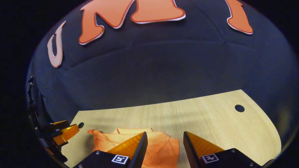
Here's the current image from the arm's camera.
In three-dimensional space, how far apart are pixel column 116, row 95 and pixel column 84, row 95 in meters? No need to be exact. approx. 0.20 m
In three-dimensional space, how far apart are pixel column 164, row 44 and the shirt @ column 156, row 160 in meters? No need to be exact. approx. 0.37 m
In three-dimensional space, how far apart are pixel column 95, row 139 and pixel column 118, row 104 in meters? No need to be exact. approx. 0.23 m
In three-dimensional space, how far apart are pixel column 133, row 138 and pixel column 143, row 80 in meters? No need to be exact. approx. 0.25 m
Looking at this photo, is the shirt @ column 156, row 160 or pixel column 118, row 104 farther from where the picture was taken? pixel column 118, row 104
